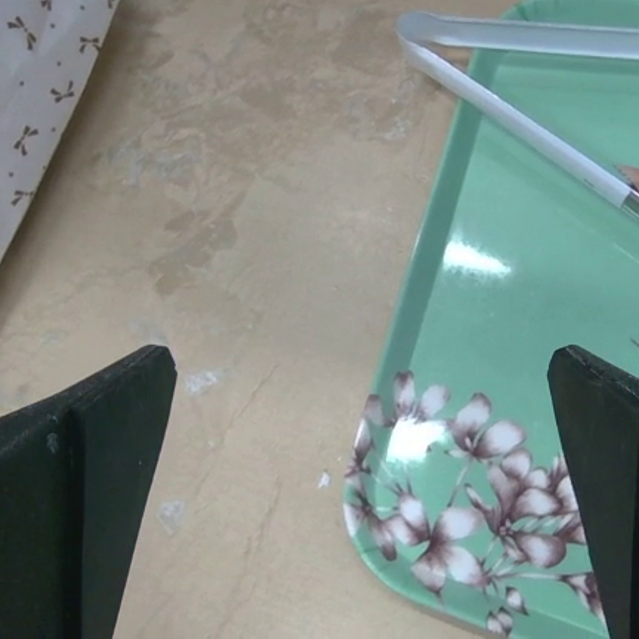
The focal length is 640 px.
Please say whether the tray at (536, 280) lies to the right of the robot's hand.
yes

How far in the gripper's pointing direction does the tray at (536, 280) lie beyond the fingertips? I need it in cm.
11.9

